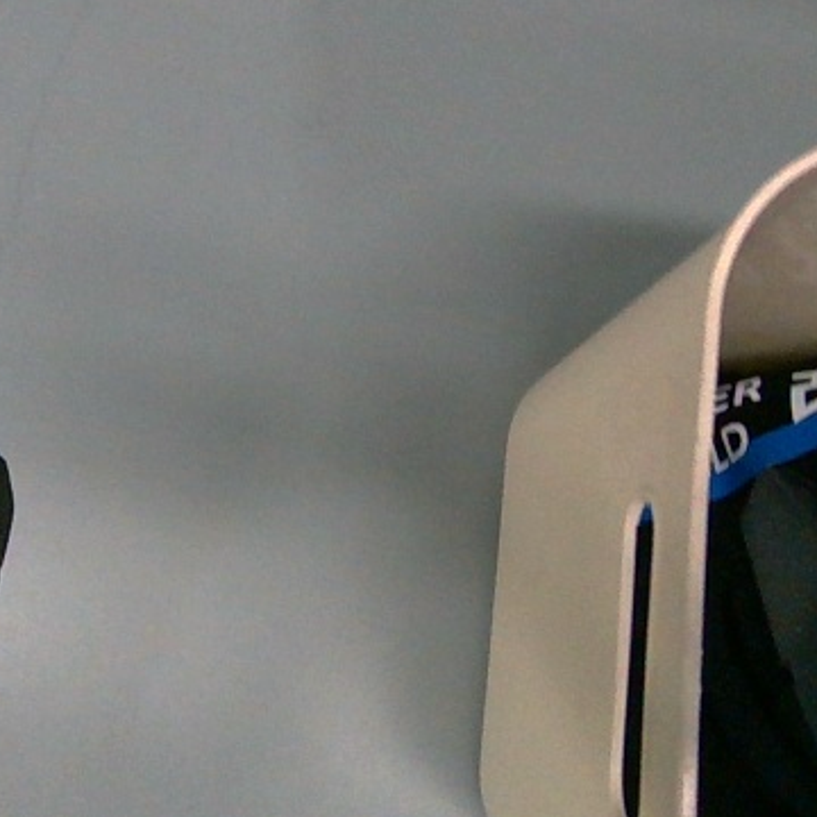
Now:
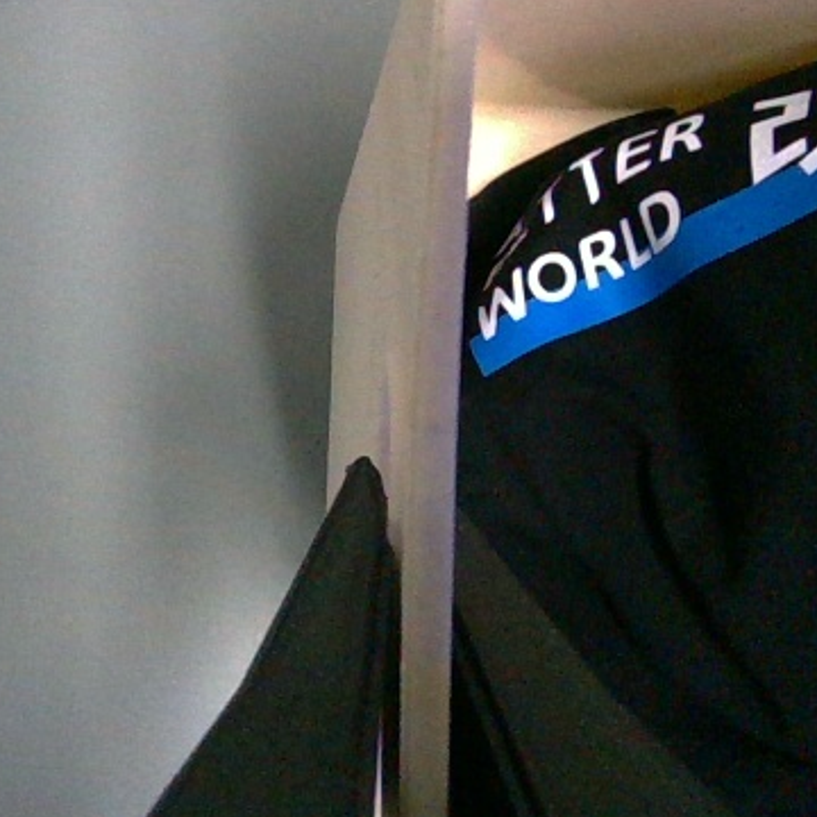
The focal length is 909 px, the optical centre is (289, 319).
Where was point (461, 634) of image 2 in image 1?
on the gripper
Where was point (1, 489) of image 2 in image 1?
[188, 528]
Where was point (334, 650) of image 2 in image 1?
on the gripper
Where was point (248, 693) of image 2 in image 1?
on the gripper
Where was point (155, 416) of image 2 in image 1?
[339, 471]
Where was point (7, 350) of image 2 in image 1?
[201, 395]
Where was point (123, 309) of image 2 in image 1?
[314, 366]
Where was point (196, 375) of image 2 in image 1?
[380, 435]
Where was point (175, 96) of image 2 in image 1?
[373, 166]
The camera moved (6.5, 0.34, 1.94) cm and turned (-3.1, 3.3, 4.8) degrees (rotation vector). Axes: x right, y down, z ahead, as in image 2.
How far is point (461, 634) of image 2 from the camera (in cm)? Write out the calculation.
In image 1: it moves with the camera, so can't triangulate
Estimated depth ≈ 7.2 cm
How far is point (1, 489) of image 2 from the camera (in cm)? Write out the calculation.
In image 1: (188, 528)
Lens distortion: small
With the camera's turn undone = (188, 528) rotated by (3.1, -3.3, -4.8) degrees = (152, 488)
Shift in x = 152 − 1 = 151 px
Pixels from centre = 152 − 289 = -137 px
Depth = (focal length × move right − pixels from centre × move ahead) / shift = (909 × 6.5 − (-137) × 1.94) / 151 = (5908.5 − (-265.78)) / 151 = 6174.28 / 151 = 40.9 cm
